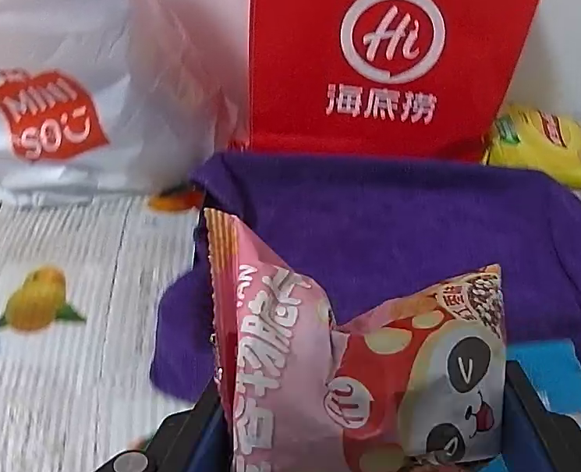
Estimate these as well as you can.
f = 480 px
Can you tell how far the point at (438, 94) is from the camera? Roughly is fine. roughly 39 centimeters
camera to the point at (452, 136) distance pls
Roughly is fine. roughly 42 centimeters
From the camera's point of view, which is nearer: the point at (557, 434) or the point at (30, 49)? the point at (557, 434)
